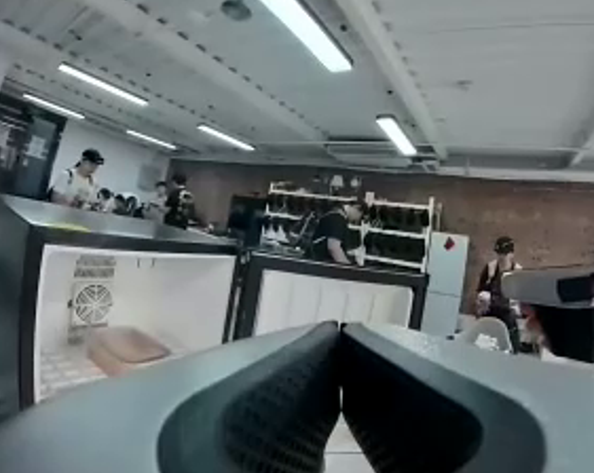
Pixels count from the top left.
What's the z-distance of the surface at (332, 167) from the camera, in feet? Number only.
16.7

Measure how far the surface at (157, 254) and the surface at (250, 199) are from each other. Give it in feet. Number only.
15.6

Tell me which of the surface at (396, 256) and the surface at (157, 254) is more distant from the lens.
surface at (396, 256)

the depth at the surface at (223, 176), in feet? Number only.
18.2

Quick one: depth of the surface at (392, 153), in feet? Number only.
15.1

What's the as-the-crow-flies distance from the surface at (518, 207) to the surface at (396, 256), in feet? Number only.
6.4

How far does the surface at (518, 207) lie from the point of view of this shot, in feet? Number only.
13.0

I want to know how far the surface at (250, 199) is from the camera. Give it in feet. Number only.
17.0

